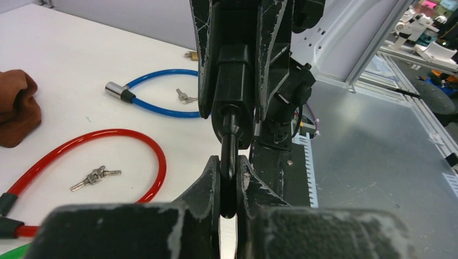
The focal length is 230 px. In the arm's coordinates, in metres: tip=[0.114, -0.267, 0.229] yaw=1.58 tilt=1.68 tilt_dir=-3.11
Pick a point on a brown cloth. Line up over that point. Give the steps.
Brown cloth: at (19, 108)
Where the gripper would land: (229, 159)
Offset right in the picture ≈ -0.318 m
Offset up in the picture ≈ 0.211 m
Picture right, in the arm's axes = (cos(yaw), sin(yaw)) = (cos(1.58), sin(1.58)) = (-0.009, 1.000)
Picture up, in the arm's axes = (-sin(yaw), cos(yaw)) = (-1.000, -0.009)
Move = offset right * picture right + offset up * picture up = -0.318 * (-0.009, 1.000) + 0.211 * (-1.000, -0.009) = (-0.208, -0.320) m
Goal = tip + move = (0.114, -0.267) + (-0.208, -0.320) = (-0.094, -0.587) m
Length of the move = sqrt((-0.208)^2 + (-0.320)^2) = 0.382 m
Lined up already (within 0.02 m)? 0.382 >= 0.02, so no
